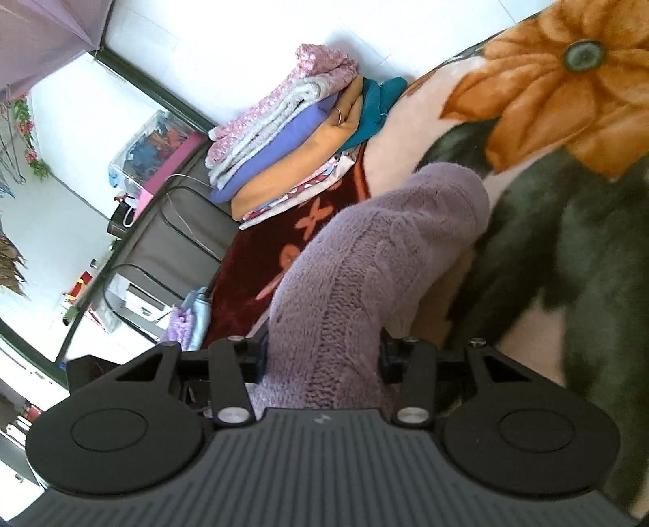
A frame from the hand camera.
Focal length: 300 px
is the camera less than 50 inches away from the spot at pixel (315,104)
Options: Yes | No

Yes

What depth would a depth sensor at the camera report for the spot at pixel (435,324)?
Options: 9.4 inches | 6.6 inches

9.4 inches

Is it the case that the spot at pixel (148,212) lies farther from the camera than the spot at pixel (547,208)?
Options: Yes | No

Yes

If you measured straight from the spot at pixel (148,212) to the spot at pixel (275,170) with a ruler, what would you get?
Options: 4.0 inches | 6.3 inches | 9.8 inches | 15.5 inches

15.5 inches

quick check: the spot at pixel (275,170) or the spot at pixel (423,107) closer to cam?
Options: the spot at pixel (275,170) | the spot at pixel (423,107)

the spot at pixel (423,107)

